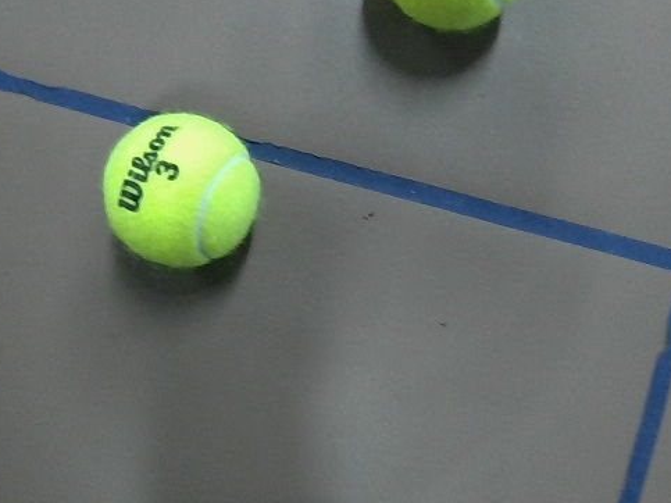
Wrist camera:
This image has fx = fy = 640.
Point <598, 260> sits 0.32 meters from the camera.
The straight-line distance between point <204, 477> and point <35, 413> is 0.09 meters.
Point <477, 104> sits 0.32 meters from the camera.
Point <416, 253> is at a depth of 0.32 meters.
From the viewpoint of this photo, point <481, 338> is 0.32 meters away.
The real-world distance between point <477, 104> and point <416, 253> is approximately 0.08 meters.
